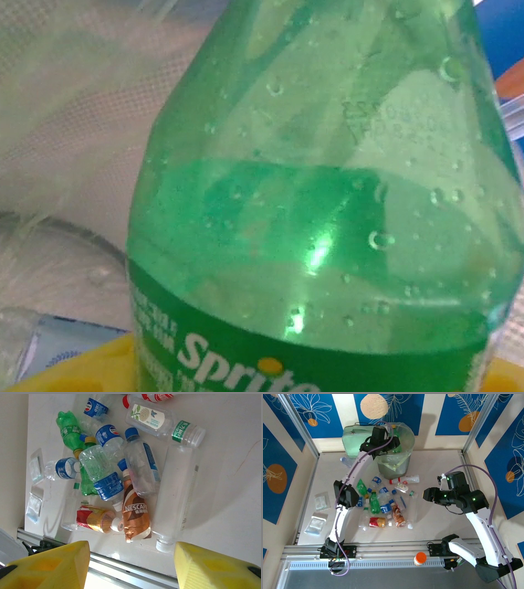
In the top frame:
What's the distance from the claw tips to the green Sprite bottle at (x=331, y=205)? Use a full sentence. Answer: The green Sprite bottle at (x=331, y=205) sits 5.2cm from the gripper's fingertips.
